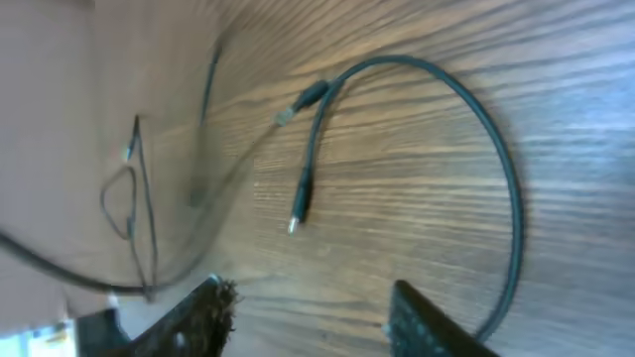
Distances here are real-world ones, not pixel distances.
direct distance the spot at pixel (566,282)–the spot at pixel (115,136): 79 centimeters
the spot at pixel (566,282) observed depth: 13 centimeters
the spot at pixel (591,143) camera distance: 12 centimeters
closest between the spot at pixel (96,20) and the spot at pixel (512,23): the spot at pixel (512,23)
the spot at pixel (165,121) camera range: 46 centimeters
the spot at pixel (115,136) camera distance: 70 centimeters
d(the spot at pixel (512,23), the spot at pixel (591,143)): 6 centimeters
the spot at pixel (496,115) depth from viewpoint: 14 centimeters
